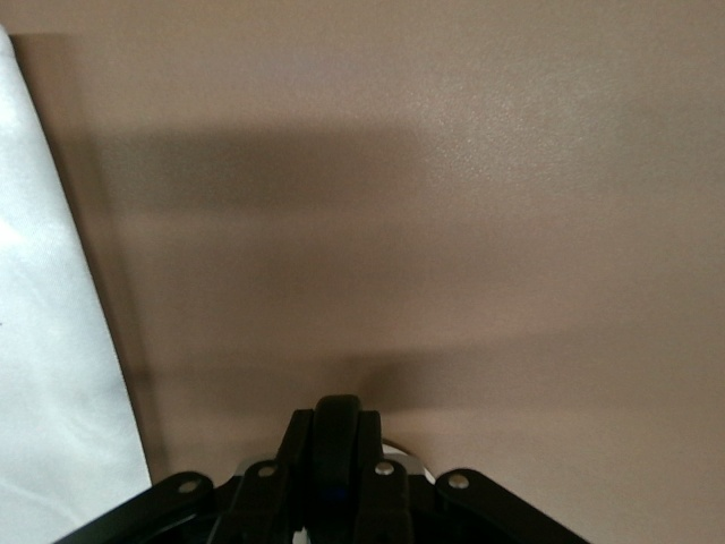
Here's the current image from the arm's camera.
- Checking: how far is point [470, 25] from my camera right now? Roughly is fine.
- approx. 15 centimetres
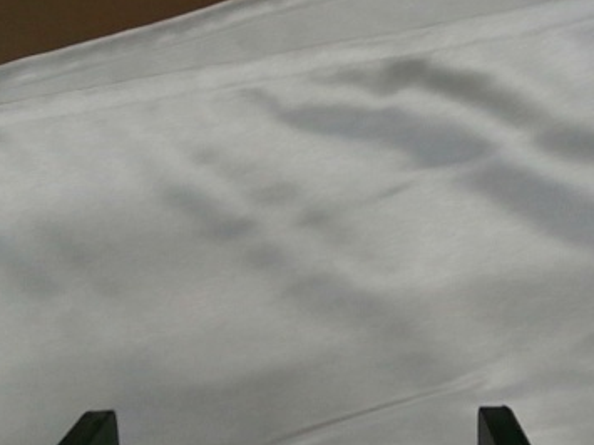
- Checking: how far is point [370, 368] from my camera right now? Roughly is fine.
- approx. 26 centimetres
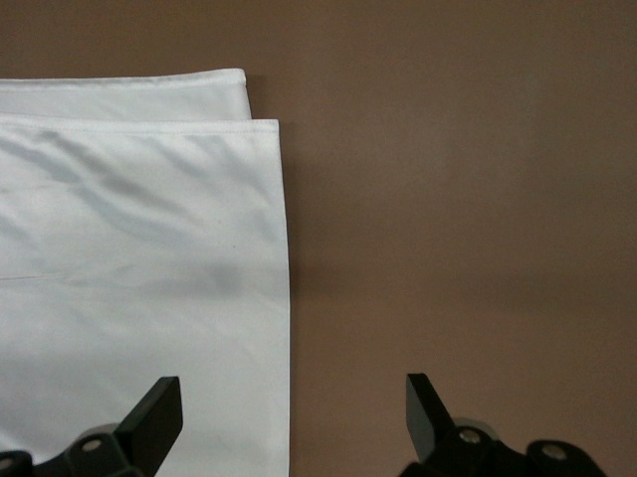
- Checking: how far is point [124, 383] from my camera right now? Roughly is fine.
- approx. 37 centimetres
